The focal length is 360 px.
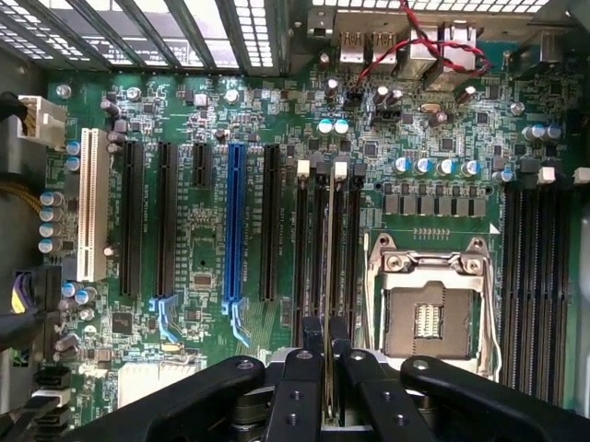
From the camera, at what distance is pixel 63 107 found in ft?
0.696

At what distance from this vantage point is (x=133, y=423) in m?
0.075

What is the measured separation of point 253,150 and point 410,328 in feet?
0.458

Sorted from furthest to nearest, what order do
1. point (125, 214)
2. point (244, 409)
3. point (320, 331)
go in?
point (125, 214)
point (320, 331)
point (244, 409)

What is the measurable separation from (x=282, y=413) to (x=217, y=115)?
17.8cm

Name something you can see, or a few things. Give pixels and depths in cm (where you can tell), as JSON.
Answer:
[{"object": "ram", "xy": [329, 239]}, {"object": "motherboard", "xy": [204, 239], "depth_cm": 21.5}, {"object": "CPU socket", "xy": [429, 313], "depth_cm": 21.4}]

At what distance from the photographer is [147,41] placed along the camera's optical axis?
0.181m

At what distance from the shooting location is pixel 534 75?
21.1 centimetres

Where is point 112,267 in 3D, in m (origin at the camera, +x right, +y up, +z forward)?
(-0.108, -0.025, 0.214)

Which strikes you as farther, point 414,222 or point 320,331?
point 414,222

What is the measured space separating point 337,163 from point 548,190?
0.407ft

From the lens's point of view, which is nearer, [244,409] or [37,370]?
[244,409]

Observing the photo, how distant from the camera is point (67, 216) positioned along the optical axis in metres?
0.213

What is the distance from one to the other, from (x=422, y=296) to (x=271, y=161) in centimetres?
11.8

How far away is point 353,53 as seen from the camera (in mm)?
198

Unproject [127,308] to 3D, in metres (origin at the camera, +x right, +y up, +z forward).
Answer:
(-0.099, -0.050, 0.215)

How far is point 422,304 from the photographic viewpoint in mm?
213

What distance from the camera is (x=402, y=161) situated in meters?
0.207
